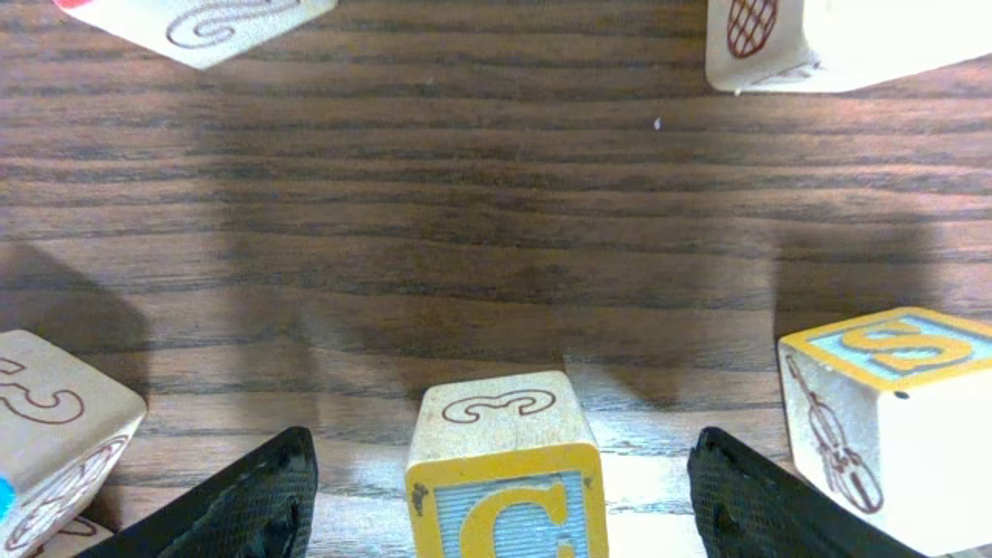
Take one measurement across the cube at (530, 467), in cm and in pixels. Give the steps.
True size ≈ 2.8 cm
Endpoints: (407, 477), (599, 462)
Apparent size = sqrt((599 - 407)^2 + (477 - 462)^2) = 193 px
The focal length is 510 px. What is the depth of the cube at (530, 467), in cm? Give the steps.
Distance from the camera = focal length * true size / apparent size = 510 * 2.8 / 193 = 7.4 cm
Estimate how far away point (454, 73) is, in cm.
9.3
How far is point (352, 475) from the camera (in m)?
0.107
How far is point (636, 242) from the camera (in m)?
0.100
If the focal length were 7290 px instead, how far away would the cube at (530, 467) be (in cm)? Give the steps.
Distance from the camera = focal length * true size / apparent size = 7290 * 2.8 / 193 = 105.8 cm
